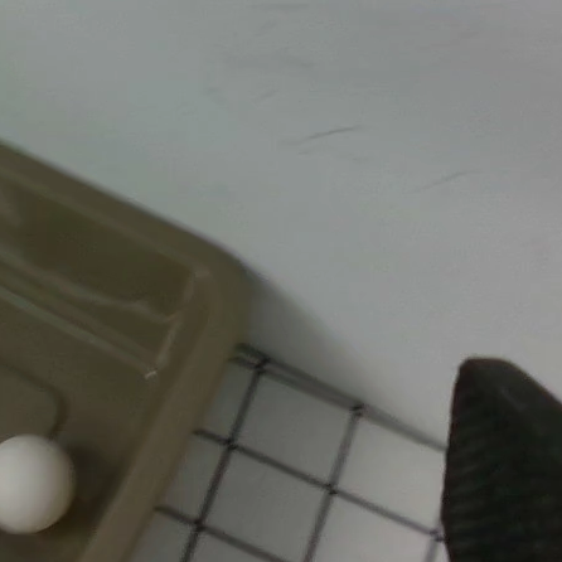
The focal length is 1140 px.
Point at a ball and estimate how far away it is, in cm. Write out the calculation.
Pixel: (27, 469)
Opposite edges: (25, 435), (25, 533)
Span in the image = 533 - 435 = 98 px
Actual span: about 3.6 cm
Depth = focal length * actual span / span in the image = 1140 * 3.6 / 98 = 41.9 cm
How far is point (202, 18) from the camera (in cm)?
36.0
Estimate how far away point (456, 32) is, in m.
0.32
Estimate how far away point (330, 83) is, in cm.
35.8
